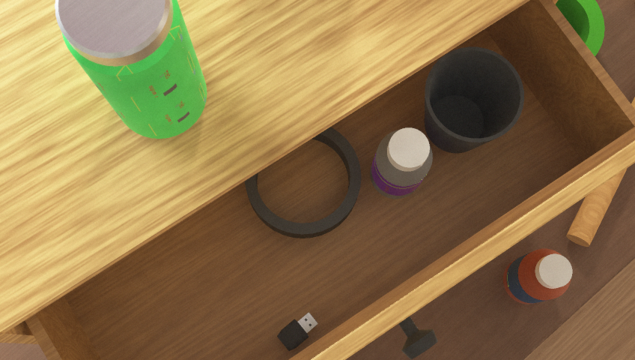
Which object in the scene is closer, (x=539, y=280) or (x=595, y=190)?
(x=539, y=280)

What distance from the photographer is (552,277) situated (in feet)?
2.420

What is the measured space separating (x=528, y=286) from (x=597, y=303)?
81.0 centimetres

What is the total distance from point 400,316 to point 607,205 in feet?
1.281

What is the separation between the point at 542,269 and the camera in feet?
2.424

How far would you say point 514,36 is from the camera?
0.674 metres

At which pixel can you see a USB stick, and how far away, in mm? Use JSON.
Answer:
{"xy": [296, 331], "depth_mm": 650}

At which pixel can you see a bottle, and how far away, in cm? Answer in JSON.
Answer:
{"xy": [538, 277], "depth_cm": 74.5}

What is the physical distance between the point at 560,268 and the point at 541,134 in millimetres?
128

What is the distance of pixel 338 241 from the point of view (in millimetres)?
675

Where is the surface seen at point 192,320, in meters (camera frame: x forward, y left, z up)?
(0.660, 0.100, -0.112)

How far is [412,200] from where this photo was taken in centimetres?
68.4

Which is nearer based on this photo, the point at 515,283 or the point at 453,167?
the point at 453,167

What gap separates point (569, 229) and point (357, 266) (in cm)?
27.6

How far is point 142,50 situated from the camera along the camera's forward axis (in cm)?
39.8

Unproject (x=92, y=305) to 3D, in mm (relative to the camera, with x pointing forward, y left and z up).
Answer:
(661, 180, -101)

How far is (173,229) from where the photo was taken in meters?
0.675

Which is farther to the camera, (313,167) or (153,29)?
(313,167)

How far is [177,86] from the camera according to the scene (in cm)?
46.2
